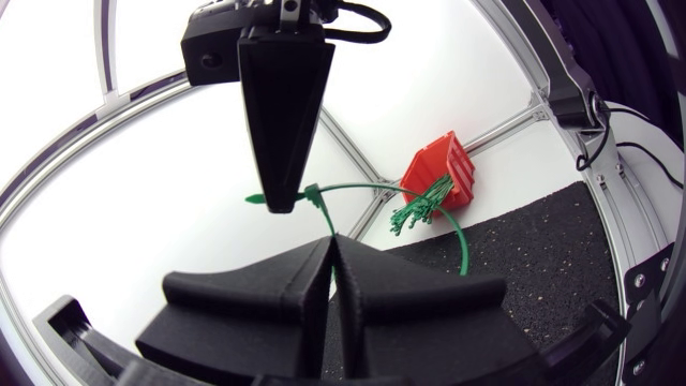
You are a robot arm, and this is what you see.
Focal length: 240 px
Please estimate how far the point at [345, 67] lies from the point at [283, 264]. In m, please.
0.853

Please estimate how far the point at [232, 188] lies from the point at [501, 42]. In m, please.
0.889

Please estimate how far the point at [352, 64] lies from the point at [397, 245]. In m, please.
0.607

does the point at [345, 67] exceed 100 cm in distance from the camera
No.

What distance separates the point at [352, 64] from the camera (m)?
0.790

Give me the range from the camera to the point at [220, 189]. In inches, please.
25.2

